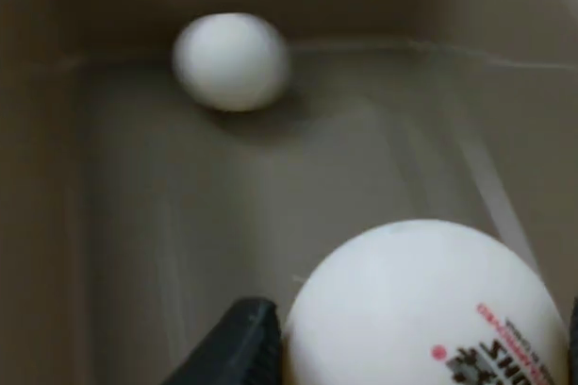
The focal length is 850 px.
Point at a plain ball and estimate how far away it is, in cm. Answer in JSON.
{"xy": [229, 51], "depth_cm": 34.0}
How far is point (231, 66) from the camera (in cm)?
34.2
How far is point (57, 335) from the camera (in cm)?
26.8
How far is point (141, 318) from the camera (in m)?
0.290
